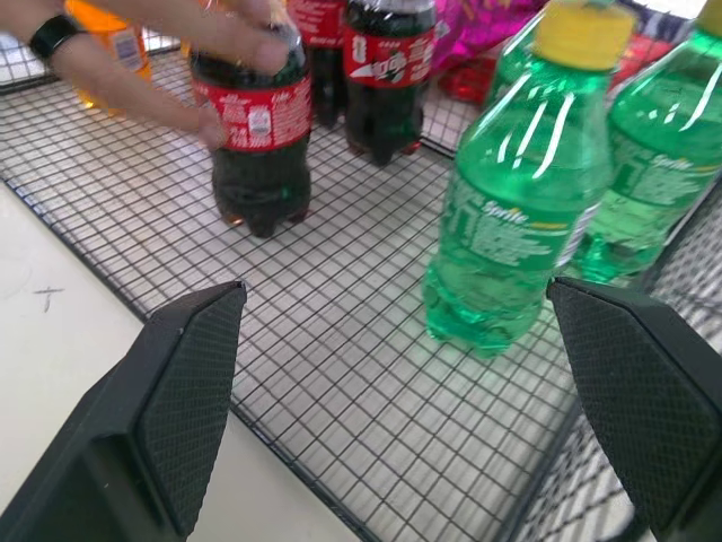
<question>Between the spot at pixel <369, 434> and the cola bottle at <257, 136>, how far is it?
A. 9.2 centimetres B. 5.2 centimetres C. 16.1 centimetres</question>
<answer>C</answer>
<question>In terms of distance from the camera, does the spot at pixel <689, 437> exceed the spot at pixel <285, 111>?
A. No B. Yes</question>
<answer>A</answer>
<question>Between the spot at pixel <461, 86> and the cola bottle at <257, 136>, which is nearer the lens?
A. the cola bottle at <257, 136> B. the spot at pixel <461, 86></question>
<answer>A</answer>
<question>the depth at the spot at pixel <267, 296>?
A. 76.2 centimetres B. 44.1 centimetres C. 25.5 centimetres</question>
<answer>C</answer>
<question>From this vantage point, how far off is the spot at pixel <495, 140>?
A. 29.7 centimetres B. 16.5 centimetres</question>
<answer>B</answer>
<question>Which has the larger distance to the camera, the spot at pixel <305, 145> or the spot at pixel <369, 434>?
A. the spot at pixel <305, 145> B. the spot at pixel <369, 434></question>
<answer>A</answer>
